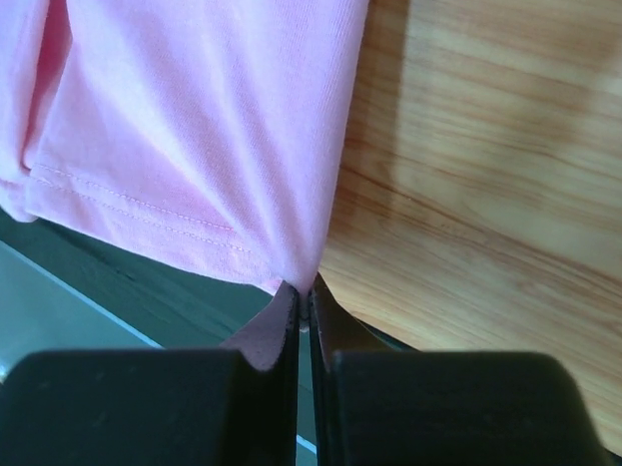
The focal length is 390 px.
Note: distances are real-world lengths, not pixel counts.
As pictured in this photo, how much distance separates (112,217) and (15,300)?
1.086 ft

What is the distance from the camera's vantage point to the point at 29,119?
7.23 inches

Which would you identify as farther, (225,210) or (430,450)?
(225,210)

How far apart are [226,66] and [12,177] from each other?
0.482ft

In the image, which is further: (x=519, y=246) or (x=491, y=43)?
(x=519, y=246)

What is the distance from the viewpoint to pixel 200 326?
0.240 metres

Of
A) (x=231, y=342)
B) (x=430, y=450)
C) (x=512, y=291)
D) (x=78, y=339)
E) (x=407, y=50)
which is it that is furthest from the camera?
(x=78, y=339)

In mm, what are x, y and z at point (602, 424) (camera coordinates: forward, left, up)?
(140, -106, -70)

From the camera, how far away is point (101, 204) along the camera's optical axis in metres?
0.171

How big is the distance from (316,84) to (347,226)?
57mm

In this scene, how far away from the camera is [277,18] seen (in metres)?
0.111

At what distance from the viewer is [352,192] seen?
141mm

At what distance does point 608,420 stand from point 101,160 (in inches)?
8.90

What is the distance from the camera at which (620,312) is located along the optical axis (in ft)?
0.384

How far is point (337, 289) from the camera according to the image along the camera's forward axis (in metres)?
0.171

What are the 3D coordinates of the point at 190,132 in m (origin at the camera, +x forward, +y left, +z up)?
(0.139, 0.044, 0.037)

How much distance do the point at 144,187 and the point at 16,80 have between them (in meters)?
0.080

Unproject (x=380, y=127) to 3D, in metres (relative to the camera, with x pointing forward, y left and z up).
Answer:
(0.124, -0.022, 0.034)

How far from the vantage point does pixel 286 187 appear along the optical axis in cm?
12.8

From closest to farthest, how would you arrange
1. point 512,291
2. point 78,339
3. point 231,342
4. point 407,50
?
point 231,342 < point 407,50 < point 512,291 < point 78,339

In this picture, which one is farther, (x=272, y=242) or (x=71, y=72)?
(x=71, y=72)

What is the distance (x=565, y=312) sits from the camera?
12.5 cm

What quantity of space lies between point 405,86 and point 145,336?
259mm
